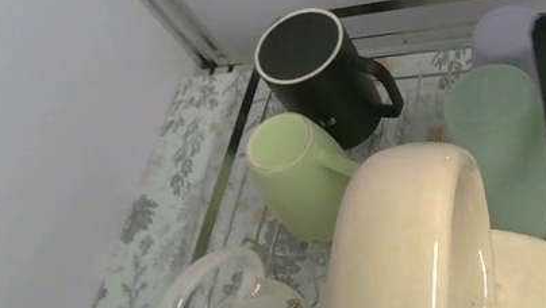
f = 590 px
Input: What's the distance to the green tumbler at column 502, row 146 from the camera position?
Output: Approx. 34.8 centimeters
Input: How far off is pixel column 235, row 33 from whoever took this picture?
Output: Approx. 77.3 centimeters
Input: Measured from the camera, is the black mug at column 316, row 73 farther than the lavender tumbler at column 502, row 35? (Y/N)
Output: Y
Input: Depth to the pale green mug at column 293, row 176, please.
Output: Approx. 45.2 centimeters
Input: Depth of pixel column 211, row 38 from the viewer?
Output: Approx. 79.2 centimeters
Input: What's the z-distance of pixel column 334, row 47 from the camera?
Output: Approx. 48.1 centimeters
